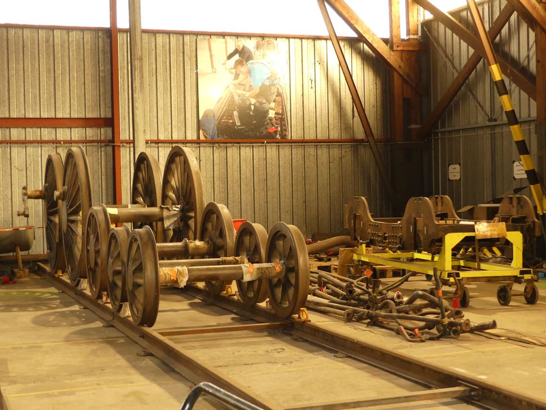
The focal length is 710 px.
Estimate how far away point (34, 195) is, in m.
12.008
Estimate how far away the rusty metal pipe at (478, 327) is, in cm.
737.5
